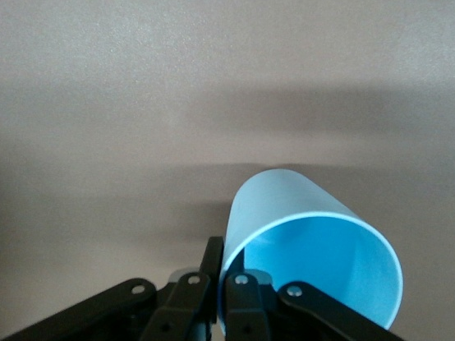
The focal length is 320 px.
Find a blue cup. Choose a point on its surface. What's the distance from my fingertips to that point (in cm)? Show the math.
Where the fingertips would meet: at (225, 267), depth ≈ 16.4 cm
Blue cup: at (298, 234), depth ≈ 21.5 cm
Forward = object depth - fingertip depth = 21.5 - 16.4 = 5.1 cm
Right of the fingertips ≈ 4.6 cm
Down from the fingertips ≈ -0.3 cm
Straight-line distance = √(forward² + right² + down²) = √(5.1² + 4.6² + (-0.3)²) = 6.9 cm
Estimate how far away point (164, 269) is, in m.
0.237
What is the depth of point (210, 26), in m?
0.200
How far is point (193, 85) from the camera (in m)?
0.208
